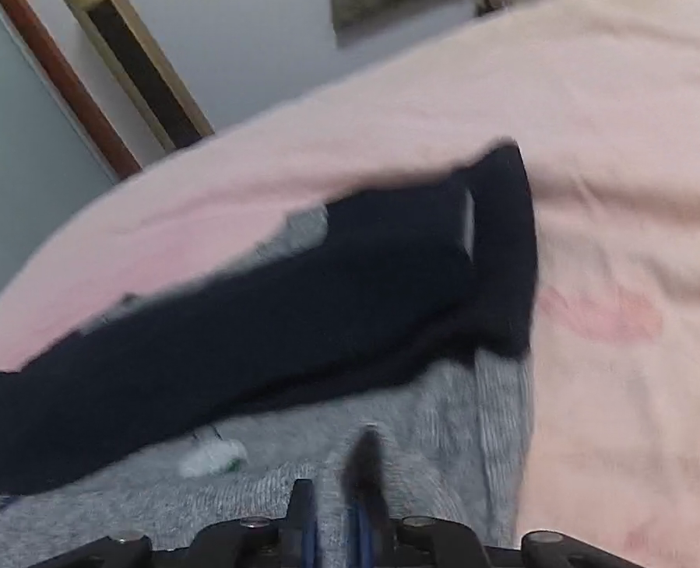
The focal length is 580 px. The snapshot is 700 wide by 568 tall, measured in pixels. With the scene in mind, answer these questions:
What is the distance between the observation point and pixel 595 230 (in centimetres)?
23.2

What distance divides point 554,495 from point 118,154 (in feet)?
5.93

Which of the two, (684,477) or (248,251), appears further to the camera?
(248,251)

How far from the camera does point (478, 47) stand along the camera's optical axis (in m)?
0.59

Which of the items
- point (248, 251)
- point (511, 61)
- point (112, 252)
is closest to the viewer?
point (248, 251)

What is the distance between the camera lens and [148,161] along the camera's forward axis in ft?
5.69

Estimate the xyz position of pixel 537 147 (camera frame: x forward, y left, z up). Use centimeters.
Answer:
(32.2, -10.9, 8.2)

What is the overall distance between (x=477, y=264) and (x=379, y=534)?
15.3 centimetres

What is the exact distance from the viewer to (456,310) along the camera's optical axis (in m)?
0.22

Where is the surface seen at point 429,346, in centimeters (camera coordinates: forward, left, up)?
(21.5, -3.0, -2.3)

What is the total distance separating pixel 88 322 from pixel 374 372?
32.2 centimetres

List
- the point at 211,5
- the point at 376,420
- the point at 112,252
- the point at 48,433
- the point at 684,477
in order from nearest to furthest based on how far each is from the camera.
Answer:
the point at 684,477 → the point at 376,420 → the point at 48,433 → the point at 112,252 → the point at 211,5

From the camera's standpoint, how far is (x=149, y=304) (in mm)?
389

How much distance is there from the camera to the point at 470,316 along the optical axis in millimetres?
215

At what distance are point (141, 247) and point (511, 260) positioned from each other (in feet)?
1.41

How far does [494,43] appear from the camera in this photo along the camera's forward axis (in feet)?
1.88

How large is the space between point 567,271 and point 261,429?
0.465 feet

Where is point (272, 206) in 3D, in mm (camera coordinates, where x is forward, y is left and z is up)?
(468, 62, 64)

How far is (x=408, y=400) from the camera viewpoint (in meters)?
0.20

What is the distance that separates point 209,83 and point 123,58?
0.31 metres

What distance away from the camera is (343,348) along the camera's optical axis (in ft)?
0.79

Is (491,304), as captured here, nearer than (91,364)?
Yes

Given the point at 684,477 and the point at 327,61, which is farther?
the point at 327,61
